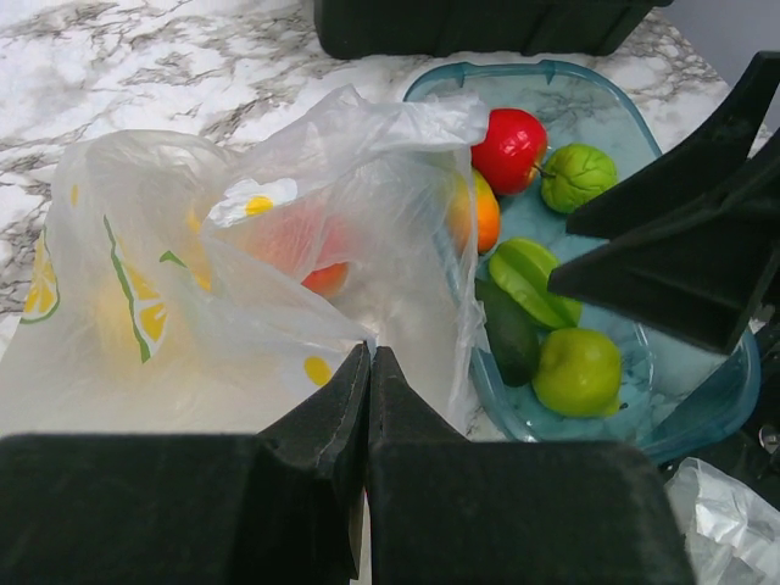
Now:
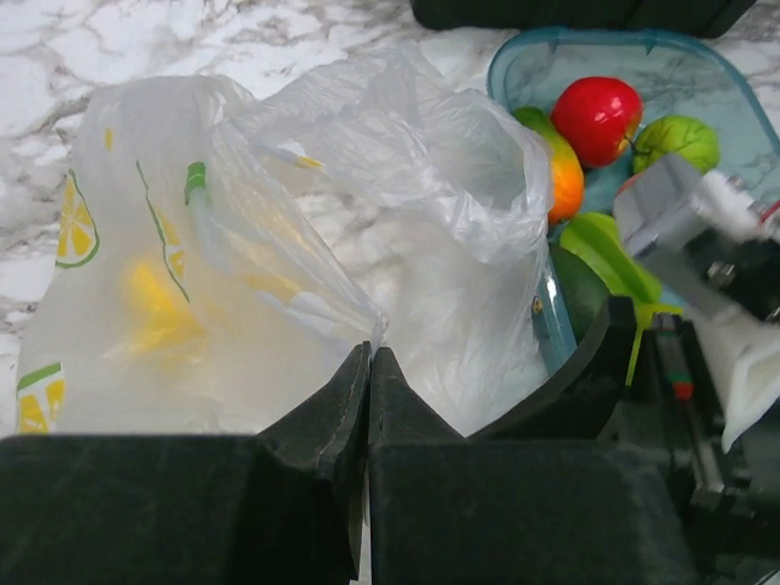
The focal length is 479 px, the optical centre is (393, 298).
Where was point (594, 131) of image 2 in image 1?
[505, 162]
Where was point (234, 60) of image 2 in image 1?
[134, 103]
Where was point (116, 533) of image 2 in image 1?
on the gripper
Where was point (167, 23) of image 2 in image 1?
[52, 65]
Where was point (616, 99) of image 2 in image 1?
[522, 132]
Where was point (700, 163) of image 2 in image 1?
[597, 190]
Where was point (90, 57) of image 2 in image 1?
out of view
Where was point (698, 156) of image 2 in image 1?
[596, 184]
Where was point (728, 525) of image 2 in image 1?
moved
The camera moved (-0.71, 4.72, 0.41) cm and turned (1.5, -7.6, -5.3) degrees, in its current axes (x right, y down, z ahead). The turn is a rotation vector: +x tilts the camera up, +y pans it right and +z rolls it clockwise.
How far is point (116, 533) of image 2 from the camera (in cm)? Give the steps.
In image 1: it moves with the camera, so can't triangulate
Estimated depth: about 2.9 cm
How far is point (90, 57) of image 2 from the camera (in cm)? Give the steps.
In image 1: out of view, so can't triangulate
Estimated depth: about 44.0 cm
